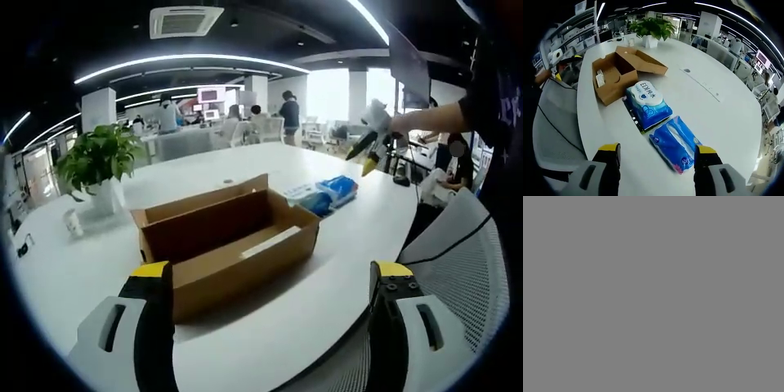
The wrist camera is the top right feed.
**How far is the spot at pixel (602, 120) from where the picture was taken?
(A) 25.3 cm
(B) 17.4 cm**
A

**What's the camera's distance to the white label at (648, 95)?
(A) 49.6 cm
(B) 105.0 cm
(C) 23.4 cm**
C

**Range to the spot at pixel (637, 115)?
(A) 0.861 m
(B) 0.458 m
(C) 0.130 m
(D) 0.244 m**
D

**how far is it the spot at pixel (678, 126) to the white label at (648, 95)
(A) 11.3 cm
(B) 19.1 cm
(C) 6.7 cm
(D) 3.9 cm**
A

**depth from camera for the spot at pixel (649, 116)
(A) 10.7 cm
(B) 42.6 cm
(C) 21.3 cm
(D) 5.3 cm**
C

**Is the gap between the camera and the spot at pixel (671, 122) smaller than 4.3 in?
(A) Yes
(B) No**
B

